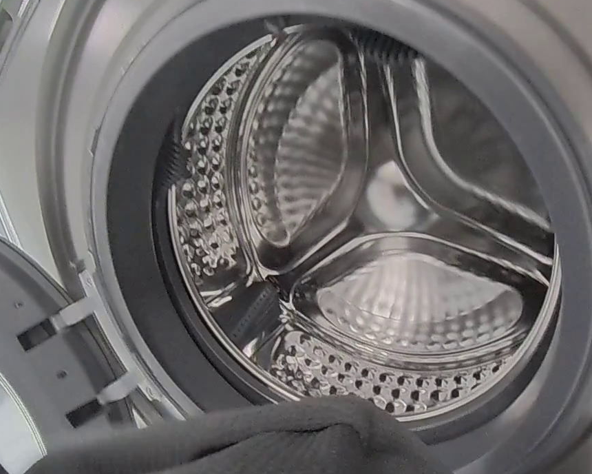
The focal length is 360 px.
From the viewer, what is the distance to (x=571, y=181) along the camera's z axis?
0.10m

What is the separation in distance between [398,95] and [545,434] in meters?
0.36

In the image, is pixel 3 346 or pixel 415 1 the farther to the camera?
pixel 3 346

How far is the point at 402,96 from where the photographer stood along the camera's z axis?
38.7cm

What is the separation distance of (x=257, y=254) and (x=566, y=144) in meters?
0.49

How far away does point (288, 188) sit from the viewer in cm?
51.1

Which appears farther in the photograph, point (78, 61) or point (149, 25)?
point (78, 61)

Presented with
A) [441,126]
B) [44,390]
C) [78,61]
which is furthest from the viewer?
[441,126]

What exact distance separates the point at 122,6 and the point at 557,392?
0.30 metres

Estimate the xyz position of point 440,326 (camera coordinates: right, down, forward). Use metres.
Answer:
(0.192, 0.115, 0.439)

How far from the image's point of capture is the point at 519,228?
368 mm

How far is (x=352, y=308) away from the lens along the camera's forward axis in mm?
506

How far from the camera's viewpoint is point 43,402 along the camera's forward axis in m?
0.24

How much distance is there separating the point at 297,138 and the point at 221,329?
0.917ft

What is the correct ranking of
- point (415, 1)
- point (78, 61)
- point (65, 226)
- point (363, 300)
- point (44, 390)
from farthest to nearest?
point (363, 300), point (65, 226), point (44, 390), point (78, 61), point (415, 1)

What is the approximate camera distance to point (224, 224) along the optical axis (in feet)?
1.74

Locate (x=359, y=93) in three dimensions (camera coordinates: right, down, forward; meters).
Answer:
(0.073, -0.172, 0.412)

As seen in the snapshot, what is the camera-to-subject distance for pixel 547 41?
9.9 centimetres

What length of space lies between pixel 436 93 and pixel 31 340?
0.46 m

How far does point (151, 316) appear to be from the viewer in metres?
0.28

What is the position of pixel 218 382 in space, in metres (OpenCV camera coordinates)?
(-0.070, 0.127, 0.298)

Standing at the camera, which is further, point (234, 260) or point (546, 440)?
point (234, 260)

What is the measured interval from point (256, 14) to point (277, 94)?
0.35 metres
